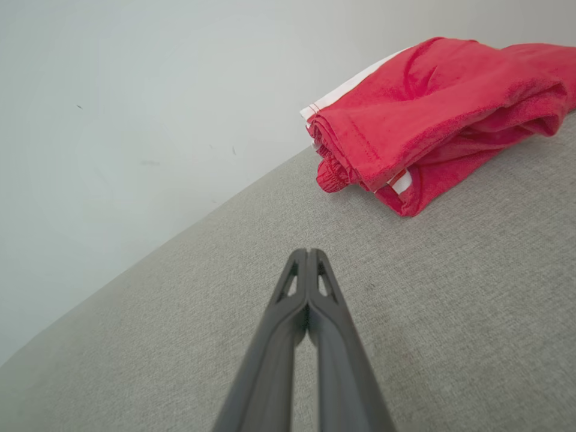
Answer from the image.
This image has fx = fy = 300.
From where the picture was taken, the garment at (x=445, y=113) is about 16.6 cm away.
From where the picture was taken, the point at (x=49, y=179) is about 65.0 cm away.
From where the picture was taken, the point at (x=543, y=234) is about 14.5 cm away.
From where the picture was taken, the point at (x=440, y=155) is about 18.9 cm away.
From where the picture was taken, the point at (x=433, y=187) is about 19.4 cm away.
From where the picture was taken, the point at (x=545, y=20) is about 58.9 cm away.
